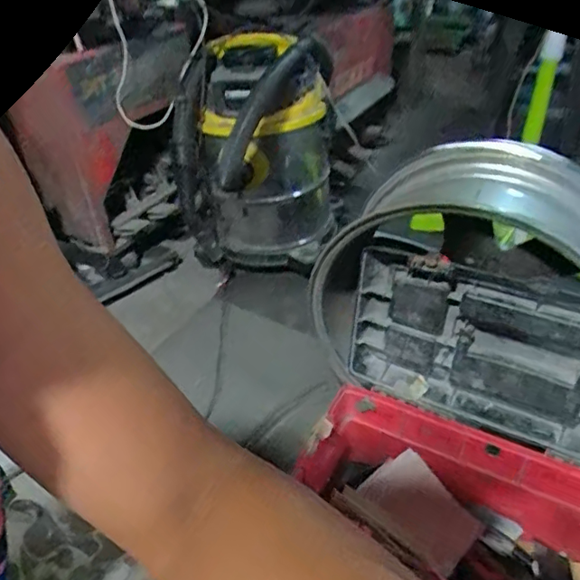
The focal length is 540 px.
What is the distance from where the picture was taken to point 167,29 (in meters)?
1.113

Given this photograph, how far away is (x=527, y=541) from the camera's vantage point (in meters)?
0.731

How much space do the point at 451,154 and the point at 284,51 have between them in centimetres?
47.4

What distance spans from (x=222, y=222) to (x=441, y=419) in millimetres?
711

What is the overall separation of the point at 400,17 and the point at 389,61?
0.201 m

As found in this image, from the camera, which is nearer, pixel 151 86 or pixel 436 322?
pixel 436 322

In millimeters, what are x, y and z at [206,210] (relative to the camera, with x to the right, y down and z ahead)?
(-189, -181, 1223)

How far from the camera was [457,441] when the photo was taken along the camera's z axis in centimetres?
71.3

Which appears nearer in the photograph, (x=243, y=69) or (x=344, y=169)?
(x=243, y=69)

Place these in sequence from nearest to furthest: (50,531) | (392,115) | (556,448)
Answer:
(50,531)
(556,448)
(392,115)

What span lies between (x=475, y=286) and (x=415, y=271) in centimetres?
7.4

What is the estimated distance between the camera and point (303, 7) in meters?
1.482

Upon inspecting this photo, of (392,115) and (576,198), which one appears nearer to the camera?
(576,198)

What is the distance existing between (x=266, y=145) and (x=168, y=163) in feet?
1.249

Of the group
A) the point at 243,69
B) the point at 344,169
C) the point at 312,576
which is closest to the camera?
the point at 312,576

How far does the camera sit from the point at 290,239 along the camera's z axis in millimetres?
1276

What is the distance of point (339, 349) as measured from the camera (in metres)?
0.858

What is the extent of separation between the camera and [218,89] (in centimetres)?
108.1

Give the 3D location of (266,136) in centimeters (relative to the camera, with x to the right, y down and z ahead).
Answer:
(-4.8, -30.5, 107.6)

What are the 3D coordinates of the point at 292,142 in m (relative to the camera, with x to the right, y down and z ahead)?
(0.005, -0.337, 1.234)

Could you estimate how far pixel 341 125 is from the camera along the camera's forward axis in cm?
121.4

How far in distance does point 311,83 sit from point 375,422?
0.706 metres

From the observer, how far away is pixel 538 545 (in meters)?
0.724
